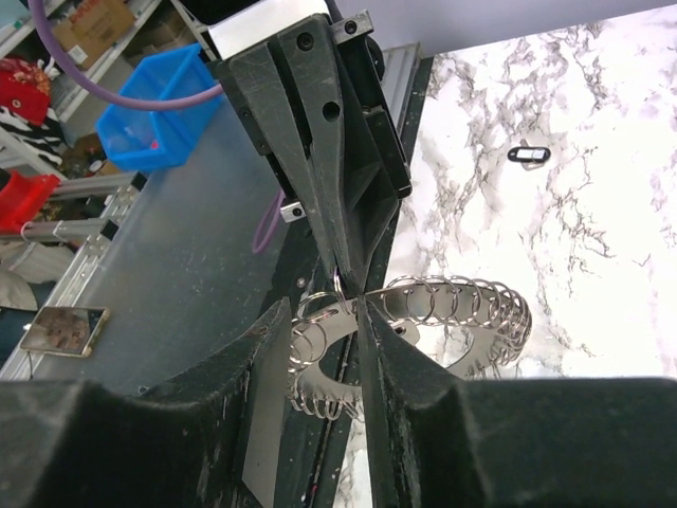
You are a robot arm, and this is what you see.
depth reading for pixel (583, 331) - 0.370 m
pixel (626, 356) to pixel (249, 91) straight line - 0.361 m
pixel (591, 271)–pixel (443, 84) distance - 0.376 m
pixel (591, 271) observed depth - 0.396 m
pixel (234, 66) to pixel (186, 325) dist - 0.443 m
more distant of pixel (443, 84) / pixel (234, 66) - pixel (443, 84)
